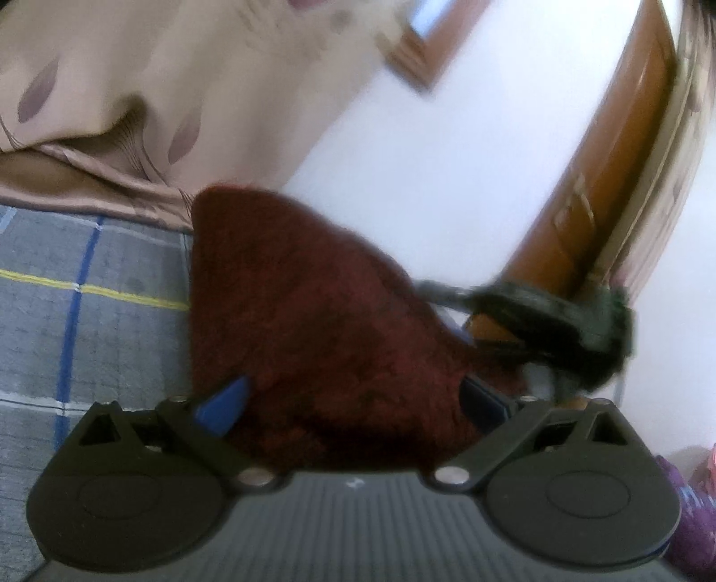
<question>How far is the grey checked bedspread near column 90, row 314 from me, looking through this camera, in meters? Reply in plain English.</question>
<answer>From the viewpoint of this photo, the grey checked bedspread near column 90, row 314 is 0.191 m away.</answer>
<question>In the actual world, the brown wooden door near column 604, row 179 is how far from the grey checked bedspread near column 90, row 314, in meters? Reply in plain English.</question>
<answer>The segment joining the brown wooden door near column 604, row 179 and the grey checked bedspread near column 90, row 314 has a length of 1.255 m.</answer>
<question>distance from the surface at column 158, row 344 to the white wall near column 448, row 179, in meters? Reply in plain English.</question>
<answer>The vector from the surface at column 158, row 344 to the white wall near column 448, row 179 has a length of 0.575 m.</answer>
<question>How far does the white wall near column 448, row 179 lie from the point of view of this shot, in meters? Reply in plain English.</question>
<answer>From where the picture was taken, the white wall near column 448, row 179 is about 0.609 m away.</answer>
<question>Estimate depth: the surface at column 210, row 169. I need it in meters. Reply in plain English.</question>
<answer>Looking through the camera, the surface at column 210, row 169 is about 0.391 m away.</answer>
